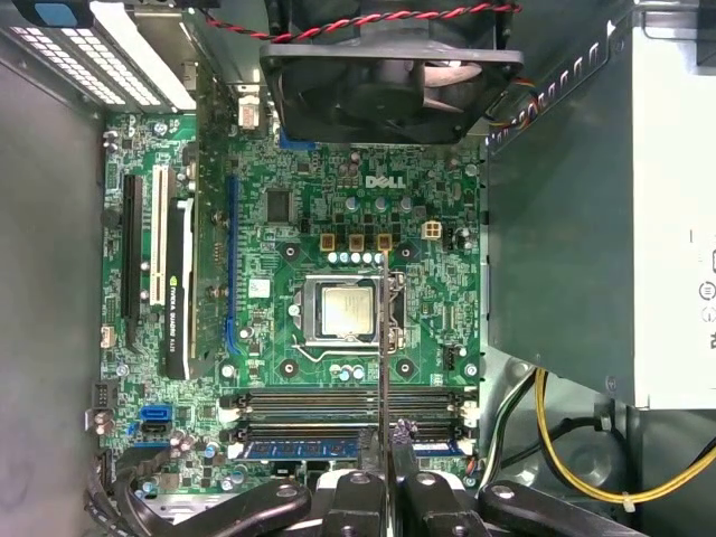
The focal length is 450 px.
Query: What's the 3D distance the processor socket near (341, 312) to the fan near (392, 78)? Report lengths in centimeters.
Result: Around 14.9 centimeters
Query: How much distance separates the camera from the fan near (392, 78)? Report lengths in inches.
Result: Around 7.0 inches
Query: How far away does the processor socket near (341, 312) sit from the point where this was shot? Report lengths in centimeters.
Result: Around 28.3 centimeters
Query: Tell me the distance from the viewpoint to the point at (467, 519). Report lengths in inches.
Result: Around 3.4 inches
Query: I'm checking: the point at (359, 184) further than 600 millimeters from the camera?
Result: No
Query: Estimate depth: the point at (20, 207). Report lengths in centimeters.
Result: Around 21.6 centimeters
